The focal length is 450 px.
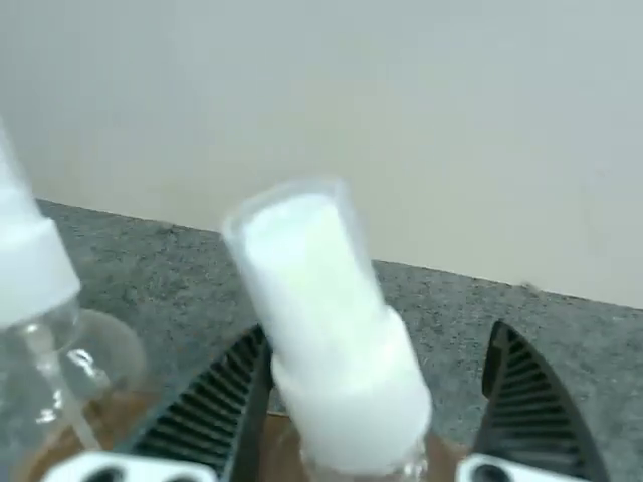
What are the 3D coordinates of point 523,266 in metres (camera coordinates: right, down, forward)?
(0.114, 0.015, 0.271)

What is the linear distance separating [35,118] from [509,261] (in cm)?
33.2

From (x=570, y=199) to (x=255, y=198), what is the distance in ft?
0.611

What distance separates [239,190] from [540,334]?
0.201 metres

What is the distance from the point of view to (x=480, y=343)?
0.789 feet

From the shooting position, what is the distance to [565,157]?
0.753 ft

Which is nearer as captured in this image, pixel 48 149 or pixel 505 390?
pixel 505 390

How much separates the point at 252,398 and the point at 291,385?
0.078ft

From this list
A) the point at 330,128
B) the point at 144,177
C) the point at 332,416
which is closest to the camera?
the point at 332,416

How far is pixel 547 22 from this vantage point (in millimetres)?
199

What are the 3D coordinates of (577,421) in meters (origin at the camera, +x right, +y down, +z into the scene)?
(0.046, 0.033, 0.085)

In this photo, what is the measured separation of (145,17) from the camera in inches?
9.94

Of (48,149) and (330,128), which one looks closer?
(330,128)

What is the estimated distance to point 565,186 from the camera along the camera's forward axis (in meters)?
0.237

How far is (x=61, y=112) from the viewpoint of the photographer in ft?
1.010

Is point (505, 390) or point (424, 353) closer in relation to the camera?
point (505, 390)

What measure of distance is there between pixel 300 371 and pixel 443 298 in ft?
0.685

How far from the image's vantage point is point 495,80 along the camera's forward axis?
0.718ft

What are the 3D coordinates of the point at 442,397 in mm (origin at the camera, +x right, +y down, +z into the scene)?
(52, 73, 214)

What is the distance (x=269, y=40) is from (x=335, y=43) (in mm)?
36

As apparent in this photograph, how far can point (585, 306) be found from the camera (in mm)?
266

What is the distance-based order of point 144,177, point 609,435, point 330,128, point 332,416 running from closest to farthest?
point 332,416
point 609,435
point 330,128
point 144,177

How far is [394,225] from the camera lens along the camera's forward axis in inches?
11.05
